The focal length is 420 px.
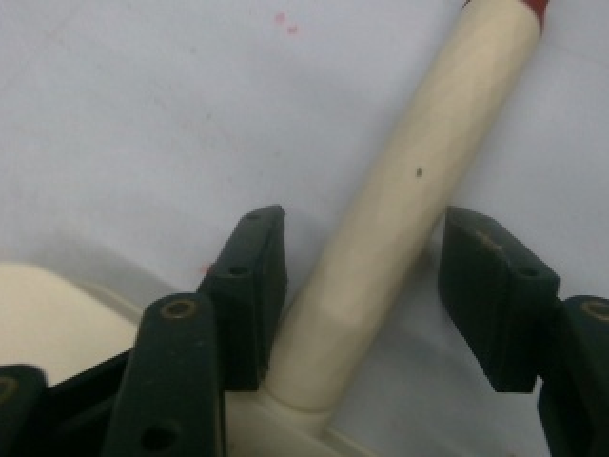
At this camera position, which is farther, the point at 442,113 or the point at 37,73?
the point at 37,73

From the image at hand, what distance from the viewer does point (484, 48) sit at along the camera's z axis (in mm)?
112

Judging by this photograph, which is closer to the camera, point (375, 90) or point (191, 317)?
point (191, 317)

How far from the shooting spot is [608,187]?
0.118m

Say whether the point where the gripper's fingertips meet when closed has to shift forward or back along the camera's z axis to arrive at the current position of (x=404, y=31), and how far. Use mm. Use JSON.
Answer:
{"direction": "forward", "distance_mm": 24}

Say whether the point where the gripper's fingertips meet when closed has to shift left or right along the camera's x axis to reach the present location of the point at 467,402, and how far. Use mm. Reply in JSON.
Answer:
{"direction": "right", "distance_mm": 26}

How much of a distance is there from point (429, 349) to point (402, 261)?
2.8 centimetres

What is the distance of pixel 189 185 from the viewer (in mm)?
123

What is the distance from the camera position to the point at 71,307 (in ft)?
0.289

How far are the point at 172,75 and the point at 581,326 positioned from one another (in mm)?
129

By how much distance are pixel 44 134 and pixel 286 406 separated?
10.9 cm

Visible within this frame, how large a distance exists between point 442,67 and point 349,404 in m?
0.095

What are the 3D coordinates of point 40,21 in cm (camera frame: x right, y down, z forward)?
(-8.7, -6.8, 14.1)

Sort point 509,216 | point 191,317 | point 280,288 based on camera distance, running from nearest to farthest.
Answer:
1. point 191,317
2. point 280,288
3. point 509,216

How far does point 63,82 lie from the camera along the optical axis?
5.29 inches

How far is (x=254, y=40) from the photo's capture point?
136mm

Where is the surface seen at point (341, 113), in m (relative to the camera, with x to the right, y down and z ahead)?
(0.012, -0.036, 0.128)

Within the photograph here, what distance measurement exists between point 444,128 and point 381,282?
0.044 m

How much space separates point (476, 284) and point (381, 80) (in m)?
0.078

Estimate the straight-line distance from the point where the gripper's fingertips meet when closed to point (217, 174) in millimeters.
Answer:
49

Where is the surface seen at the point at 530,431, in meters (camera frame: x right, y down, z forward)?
(0.058, 0.052, 0.101)

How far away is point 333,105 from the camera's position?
0.129m

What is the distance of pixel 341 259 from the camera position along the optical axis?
104 mm

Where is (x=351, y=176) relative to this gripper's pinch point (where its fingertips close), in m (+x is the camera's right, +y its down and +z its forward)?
(-0.002, -0.022, 0.010)

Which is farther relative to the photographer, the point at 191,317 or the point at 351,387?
the point at 351,387

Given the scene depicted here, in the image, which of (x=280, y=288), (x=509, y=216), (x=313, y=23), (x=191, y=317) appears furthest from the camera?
(x=313, y=23)

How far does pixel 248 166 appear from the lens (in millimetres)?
124
